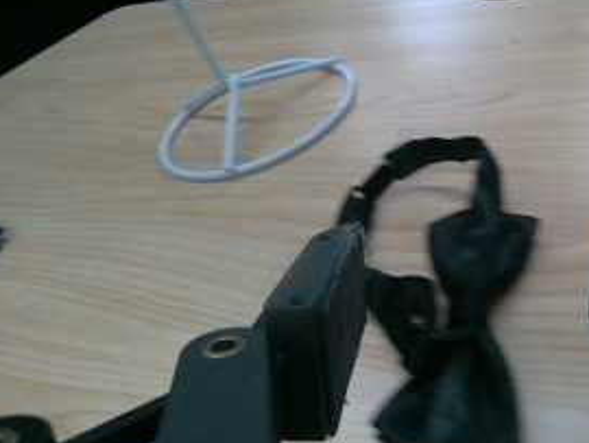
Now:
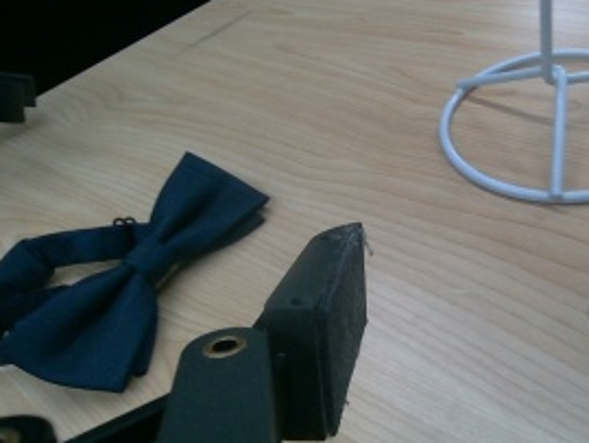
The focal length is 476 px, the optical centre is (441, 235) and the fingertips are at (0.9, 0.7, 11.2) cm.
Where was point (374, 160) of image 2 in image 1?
[105, 180]
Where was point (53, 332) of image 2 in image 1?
out of view
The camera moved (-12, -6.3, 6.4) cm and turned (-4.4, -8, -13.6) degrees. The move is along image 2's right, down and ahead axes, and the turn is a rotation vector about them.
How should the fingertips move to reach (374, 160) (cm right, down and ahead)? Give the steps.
Same point in image 1: (105, 180)
Lens distortion: small
Without the rotation = (105, 180) rotated by (4.4, 8, 13.6) degrees = (215, 83)
Shift in x = 215 - 374 = -159 px
Pixels from centre = 215 - 441 = -226 px
Depth = (focal length × move right - pixels from centre × move ahead) / shift = (476 × (-12) - (-226) × 6.4) / (-159) = (-5712 - (-1446.4)) / (-159) = -4265.6 / (-159) = 26.8 cm
Right of the camera = (x - centre x) × depth / focal length = (374 - 441) × 26.8 / 476 = -3.8 cm
Down from the camera = (y - centre y) × depth / focal length = (160 - 235) × 26.8 / 476 = -4.2 cm
Offset = (right, down, depth) - fingertips = (-3.8, -4.2, 26.8) - (0.9, 0.7, 11.2) = (-4.7, -4.9, 15.6) cm
Would the fingertips close on that exact spot? no
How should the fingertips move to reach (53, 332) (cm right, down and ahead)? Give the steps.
Same point in image 1: out of view, so can't triangulate
Depth by eye ≈ 18.8 cm
Right of the camera ≈ -15.5 cm
Down from the camera ≈ 3.9 cm
Offset = (right, down, depth) - fingertips = (-15.5, 3.9, 18.8) - (0.9, 0.7, 11.2) = (-16.4, 3.2, 7.6) cm
Would the fingertips close on that exact spot? no
